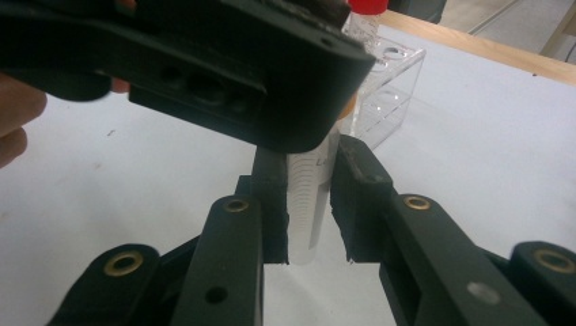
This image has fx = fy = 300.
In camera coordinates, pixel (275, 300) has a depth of 171 millimeters.
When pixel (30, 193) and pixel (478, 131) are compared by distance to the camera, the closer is pixel (30, 193).
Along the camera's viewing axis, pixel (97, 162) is 247 millimeters out.
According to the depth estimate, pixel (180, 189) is 227 millimeters from the camera.
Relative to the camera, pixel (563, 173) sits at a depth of 230 millimeters.
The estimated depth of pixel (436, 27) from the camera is 449 millimeters.
